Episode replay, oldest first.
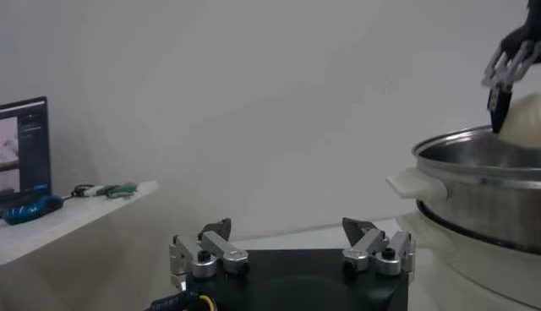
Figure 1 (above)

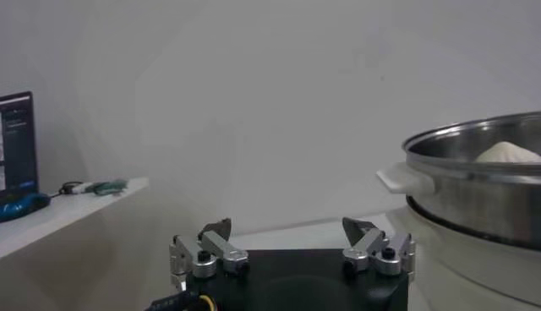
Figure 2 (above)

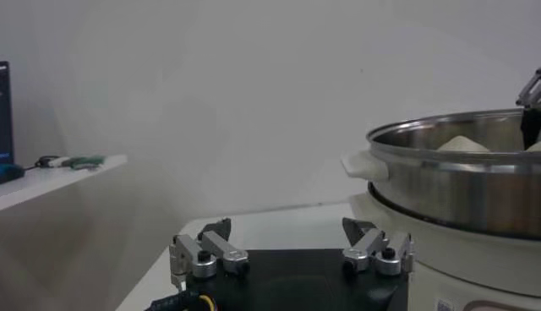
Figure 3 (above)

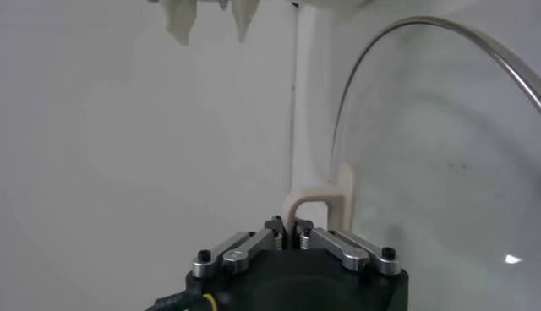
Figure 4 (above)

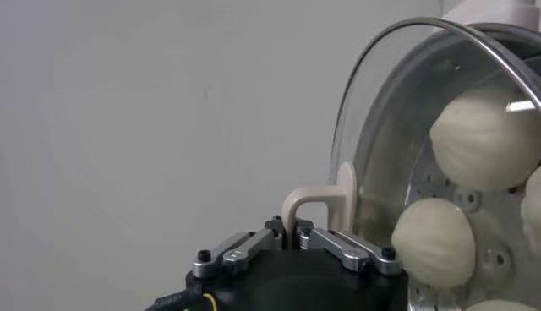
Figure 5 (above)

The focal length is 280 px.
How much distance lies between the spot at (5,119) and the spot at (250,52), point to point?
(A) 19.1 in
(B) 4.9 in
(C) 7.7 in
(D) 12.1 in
A
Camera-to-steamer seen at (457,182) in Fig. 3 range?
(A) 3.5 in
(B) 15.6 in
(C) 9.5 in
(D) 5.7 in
C
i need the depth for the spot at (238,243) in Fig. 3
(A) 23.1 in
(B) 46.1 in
A
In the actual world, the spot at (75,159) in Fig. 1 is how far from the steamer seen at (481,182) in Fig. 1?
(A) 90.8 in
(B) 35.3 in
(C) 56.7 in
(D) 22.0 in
B
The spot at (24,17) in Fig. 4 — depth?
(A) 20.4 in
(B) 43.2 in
A
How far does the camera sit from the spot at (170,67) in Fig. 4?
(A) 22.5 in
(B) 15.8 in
A
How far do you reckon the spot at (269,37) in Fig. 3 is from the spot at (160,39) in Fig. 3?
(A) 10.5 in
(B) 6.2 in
A
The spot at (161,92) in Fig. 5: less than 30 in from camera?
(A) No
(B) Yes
B
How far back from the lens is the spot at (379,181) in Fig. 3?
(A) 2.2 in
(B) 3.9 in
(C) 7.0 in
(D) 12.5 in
D
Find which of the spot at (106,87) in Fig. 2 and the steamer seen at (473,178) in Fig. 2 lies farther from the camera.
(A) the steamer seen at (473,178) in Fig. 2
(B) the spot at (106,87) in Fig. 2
B
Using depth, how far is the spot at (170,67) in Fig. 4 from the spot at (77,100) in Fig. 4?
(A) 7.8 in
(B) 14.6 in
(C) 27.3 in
A
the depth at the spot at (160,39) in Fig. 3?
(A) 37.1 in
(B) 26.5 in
B
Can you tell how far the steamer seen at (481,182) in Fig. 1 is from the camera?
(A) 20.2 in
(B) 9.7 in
B
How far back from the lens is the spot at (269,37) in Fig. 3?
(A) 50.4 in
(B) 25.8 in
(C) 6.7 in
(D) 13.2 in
B
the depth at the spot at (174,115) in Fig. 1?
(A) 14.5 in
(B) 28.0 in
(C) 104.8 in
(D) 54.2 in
B
